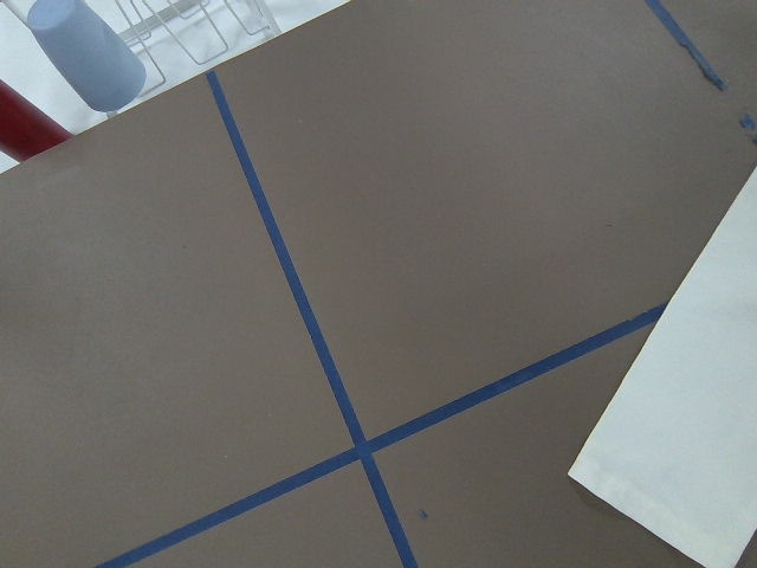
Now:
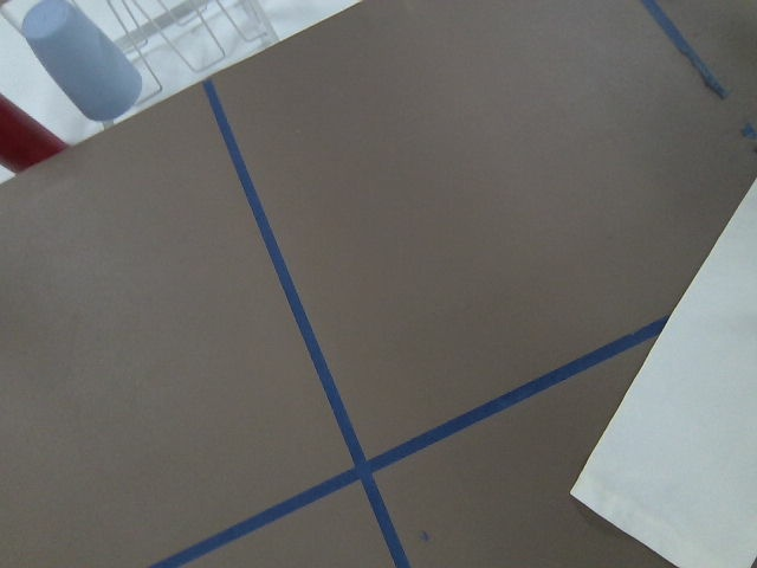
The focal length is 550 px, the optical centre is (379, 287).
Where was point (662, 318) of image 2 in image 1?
[662, 305]
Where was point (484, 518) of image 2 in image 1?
[482, 497]
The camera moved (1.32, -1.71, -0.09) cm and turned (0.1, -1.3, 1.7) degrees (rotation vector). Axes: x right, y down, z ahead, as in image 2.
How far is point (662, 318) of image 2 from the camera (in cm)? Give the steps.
Same point in image 1: (662, 305)
Lens distortion: small
Corrected for the turn = (662, 305) rotated by (-0.1, 1.3, -1.7) degrees = (678, 297)
Parallax in y = 297 - 318 = -21 px
Pixels from centre = 297 - 287 = 10 px
Depth = (focal length * move down - pixels from centre * move ahead) / parallax = (550 * (-1.71) - 10 * (-0.09)) / (-21) = (-940.5 - (-0.9)) / (-21) = -939.6 / (-21) = 44.7 cm
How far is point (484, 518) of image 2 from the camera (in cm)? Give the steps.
Same point in image 1: (482, 497)
Lens distortion: small
Corrected for the turn = (482, 497) rotated by (-0.1, 1.3, -1.7) degrees = (501, 496)
Parallax in y = 496 - 518 = -22 px
Pixels from centre = 496 - 287 = 209 px
Depth = (focal length * move down - pixels from centre * move ahead) / parallax = (550 * (-1.71) - 209 * (-0.09)) / (-22) = (-940.5 - (-18.81)) / (-22) = -921.69 / (-22) = 41.9 cm
